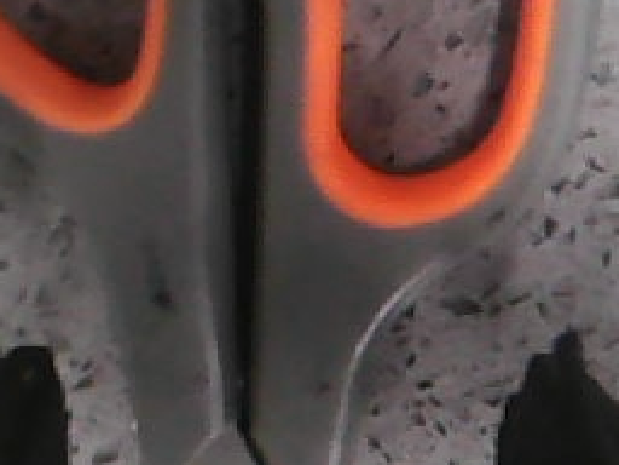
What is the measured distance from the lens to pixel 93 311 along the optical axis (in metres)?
0.145

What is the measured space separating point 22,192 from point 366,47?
44 mm

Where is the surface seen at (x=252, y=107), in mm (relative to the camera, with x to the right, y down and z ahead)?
(-6, -13, 128)

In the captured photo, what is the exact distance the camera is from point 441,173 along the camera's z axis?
0.413 ft

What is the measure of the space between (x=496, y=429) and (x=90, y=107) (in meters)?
0.061

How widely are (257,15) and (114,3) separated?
0.059ft

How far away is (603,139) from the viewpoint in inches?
5.08

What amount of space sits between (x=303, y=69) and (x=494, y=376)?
0.045 meters

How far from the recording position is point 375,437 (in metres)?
0.148

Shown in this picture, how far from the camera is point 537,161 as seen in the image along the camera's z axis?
4.68 inches

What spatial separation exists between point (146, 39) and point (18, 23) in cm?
1.9

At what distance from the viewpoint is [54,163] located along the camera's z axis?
0.128 meters

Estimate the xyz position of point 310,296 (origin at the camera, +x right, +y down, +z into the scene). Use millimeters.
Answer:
(0, 7, 129)

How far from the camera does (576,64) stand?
115 mm

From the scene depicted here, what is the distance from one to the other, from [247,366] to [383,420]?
20 millimetres

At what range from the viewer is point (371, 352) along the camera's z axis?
5.21 inches

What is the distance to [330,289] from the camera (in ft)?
0.421

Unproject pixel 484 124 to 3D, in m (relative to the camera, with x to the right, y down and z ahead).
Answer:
(0.019, -0.012, 0.130)
